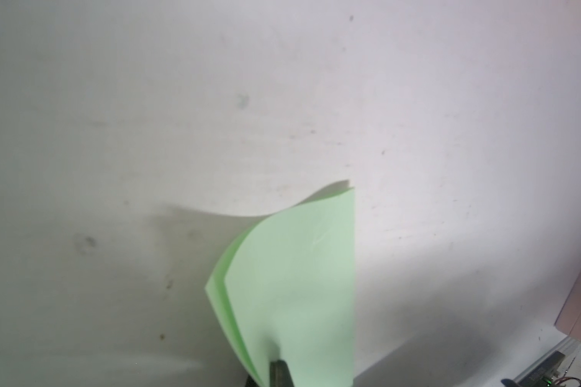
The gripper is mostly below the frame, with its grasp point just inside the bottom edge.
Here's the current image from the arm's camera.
### Need depth of the paper at (282, 299) from the camera.
88 millimetres

### Is the arm lined up on the paper at (282, 299), give or take 10 millimetres?
no

